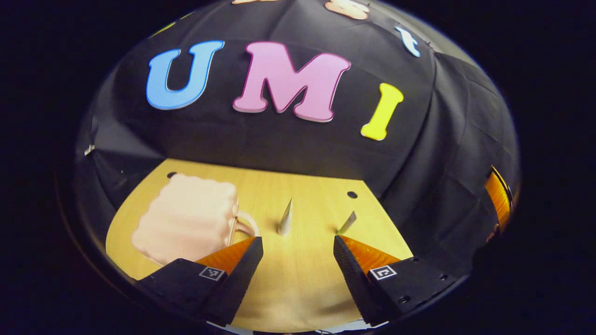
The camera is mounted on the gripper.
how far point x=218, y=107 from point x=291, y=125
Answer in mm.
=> It comes to 281 millimeters.
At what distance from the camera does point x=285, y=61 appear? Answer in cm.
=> Roughly 35 centimeters from the viewpoint.
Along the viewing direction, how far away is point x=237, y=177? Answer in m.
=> I'd say 0.60 meters.
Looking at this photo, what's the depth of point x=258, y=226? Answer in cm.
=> Estimated at 42 centimeters.
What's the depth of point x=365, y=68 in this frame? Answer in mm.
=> I'd say 379 millimeters.
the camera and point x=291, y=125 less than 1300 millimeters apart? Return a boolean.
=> true
